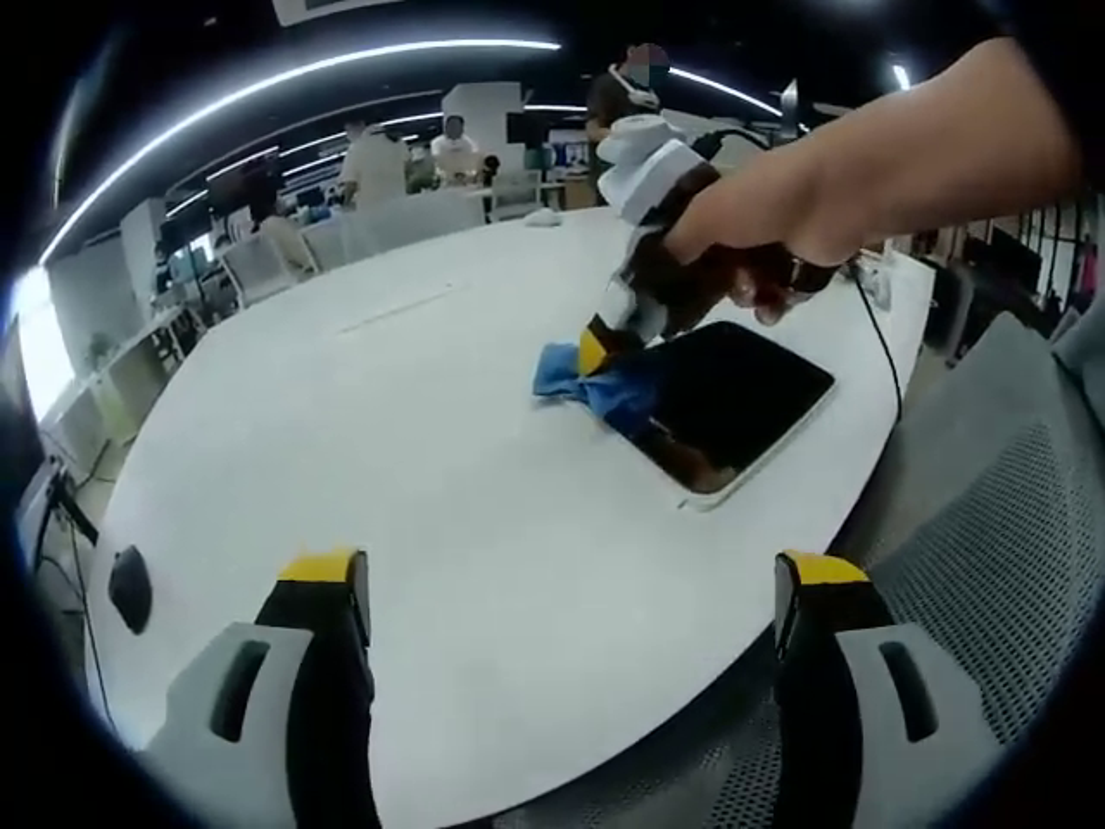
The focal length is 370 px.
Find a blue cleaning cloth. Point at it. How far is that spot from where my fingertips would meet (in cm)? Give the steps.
Where the fingertips would meet: pixel (560, 556), depth ≈ 12.4 cm
Blue cleaning cloth: pixel (618, 396), depth ≈ 26.9 cm
Ahead = object depth - fingertip depth = 26.9 - 12.4 = 14.5 cm
Right of the fingertips ≈ 4.0 cm
Down from the fingertips ≈ -6.4 cm
Total distance = √(ahead² + right² + down²) = √(14.5² + 4.0² + (-6.4)²) = 16.3 cm
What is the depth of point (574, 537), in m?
0.21
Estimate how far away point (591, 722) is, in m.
0.13
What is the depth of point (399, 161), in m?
1.72
